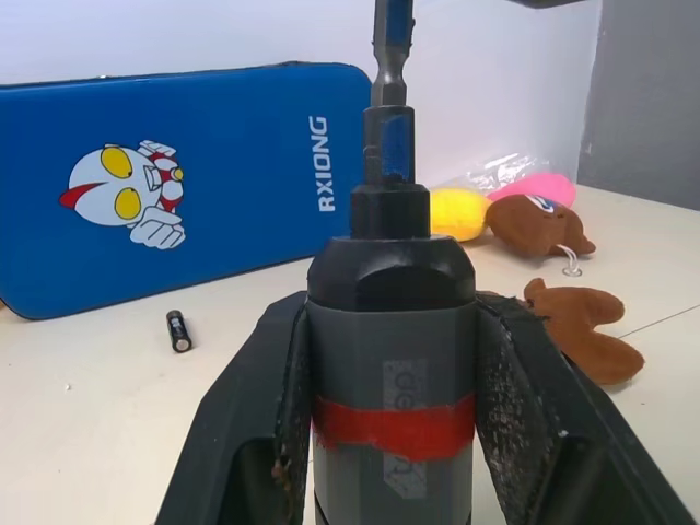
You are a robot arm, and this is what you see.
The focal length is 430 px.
Check the photo: how much farther is the surface at (576, 117) than the surface at (303, 224)? (Unit: cm)
=> The surface at (576, 117) is farther by 30.9 cm.
Depth to the surface at (146, 286), please. (Unit: cm)
=> That's 40.6 cm.
Of the metal shank @ (391, 98) and the surface at (71, 171), which lies nearer to the camera?
=> Pretty sure it's the metal shank @ (391, 98).
Estimate depth: the electric screwdriver @ (391, 362). (Unit: cm)
=> Looks like 7.8 cm.
How far is the surface at (521, 252) from where the picture was taken? (Unit: cm)
=> Maybe 42.8 cm.
how far the surface at (303, 224) from the electric screwdriver @ (391, 362)
(Unit: cm)
=> My estimate is 38.9 cm.
The metal shank @ (391, 98) and the surface at (482, 324): distance? (Unit: cm)
=> Roughly 4.8 cm in a straight line.
Distance of the surface at (482, 324) from the lens? (Unit: cm)
=> Roughly 8.4 cm from the viewpoint.
